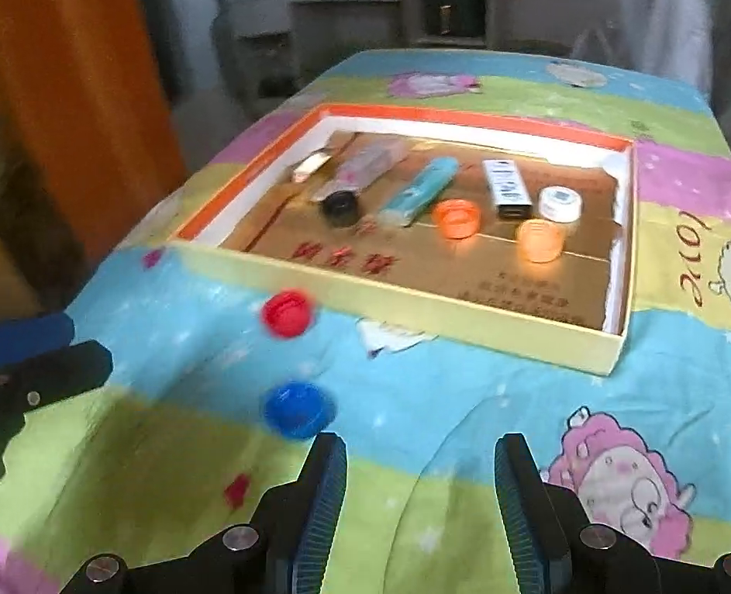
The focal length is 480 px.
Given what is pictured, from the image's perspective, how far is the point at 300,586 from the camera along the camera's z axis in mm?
72

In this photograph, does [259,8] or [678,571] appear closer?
[678,571]

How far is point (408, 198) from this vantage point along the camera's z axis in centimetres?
33.9

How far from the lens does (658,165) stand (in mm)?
374

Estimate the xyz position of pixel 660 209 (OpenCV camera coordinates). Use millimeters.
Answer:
(232, -73, 326)

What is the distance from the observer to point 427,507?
0.199m

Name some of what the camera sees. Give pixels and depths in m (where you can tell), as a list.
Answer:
- red cap (287,312): 0.288 m
- shallow orange-rimmed box (619,288)
- blue cap (298,408): 0.242 m

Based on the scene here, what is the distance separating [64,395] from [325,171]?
12.10 inches

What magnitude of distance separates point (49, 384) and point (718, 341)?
338mm

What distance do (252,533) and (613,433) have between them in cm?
19.3

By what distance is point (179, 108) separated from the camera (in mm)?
2586

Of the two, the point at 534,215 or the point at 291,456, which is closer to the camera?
the point at 291,456

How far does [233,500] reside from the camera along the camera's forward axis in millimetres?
215

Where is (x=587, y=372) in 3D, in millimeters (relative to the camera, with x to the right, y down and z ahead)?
(117, 40, 232)

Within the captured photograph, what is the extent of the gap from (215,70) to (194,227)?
2.777 meters

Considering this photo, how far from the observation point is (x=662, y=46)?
111.2 cm

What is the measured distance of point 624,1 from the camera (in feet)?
5.030

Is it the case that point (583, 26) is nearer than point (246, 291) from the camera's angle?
No
